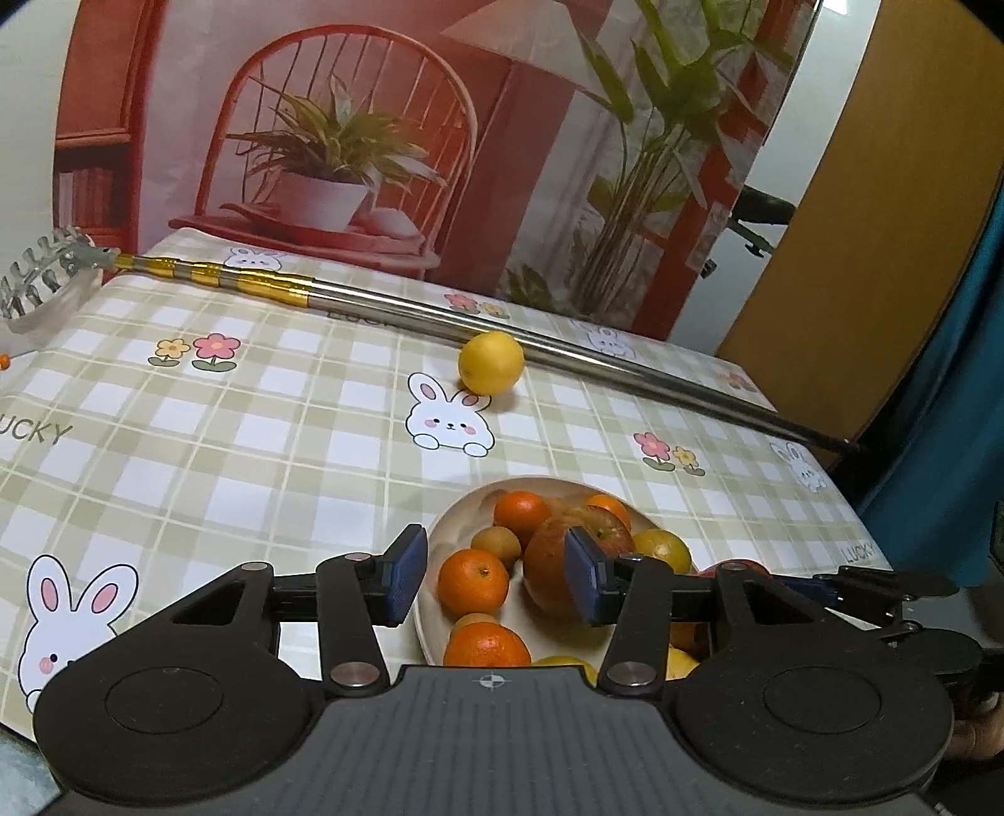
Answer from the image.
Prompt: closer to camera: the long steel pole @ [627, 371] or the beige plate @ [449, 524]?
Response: the beige plate

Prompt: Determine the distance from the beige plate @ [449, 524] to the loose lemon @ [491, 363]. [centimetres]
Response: around 16.5 centimeters

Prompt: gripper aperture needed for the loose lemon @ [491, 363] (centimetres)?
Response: around 5.9 centimeters

